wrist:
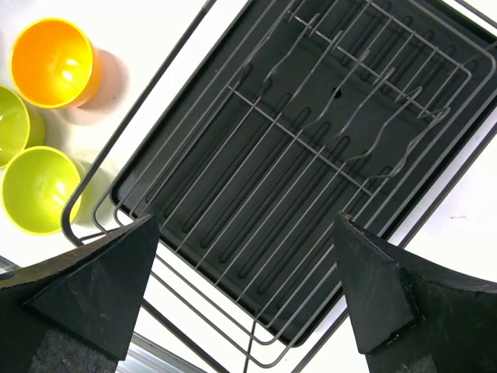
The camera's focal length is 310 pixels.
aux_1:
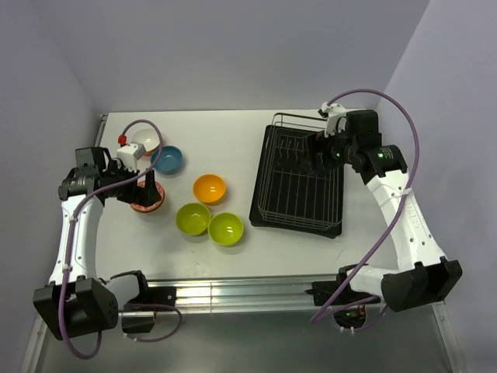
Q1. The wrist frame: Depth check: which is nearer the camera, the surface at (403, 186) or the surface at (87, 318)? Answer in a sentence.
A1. In the depth comparison of the surface at (403, 186) and the surface at (87, 318), the closer one is the surface at (87, 318).

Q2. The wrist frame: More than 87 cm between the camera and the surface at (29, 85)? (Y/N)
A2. N

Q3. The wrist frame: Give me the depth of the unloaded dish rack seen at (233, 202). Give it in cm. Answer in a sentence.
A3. The unloaded dish rack seen at (233, 202) sits 36.4 cm from the camera.

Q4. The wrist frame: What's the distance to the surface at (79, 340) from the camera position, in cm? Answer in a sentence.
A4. Measured from the camera, the surface at (79, 340) is 8.6 cm away.

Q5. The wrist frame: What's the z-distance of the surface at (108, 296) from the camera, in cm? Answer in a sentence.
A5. The camera sees the surface at (108, 296) at a depth of 10.1 cm.

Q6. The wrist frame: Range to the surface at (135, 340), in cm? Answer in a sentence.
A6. Judging by eye, the surface at (135, 340) is 42.3 cm from the camera.

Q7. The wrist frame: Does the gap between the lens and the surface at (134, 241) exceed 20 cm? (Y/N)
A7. N

